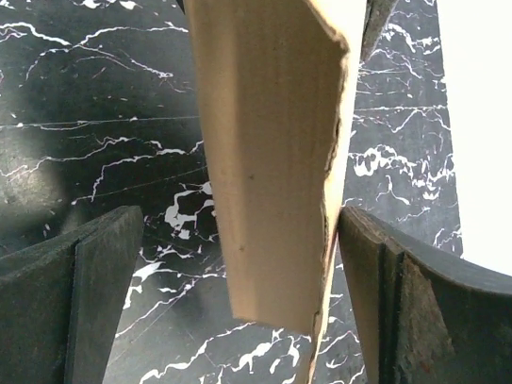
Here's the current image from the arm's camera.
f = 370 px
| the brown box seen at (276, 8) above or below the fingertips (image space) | above |
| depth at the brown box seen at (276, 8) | 10 cm |
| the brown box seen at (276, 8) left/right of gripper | right |
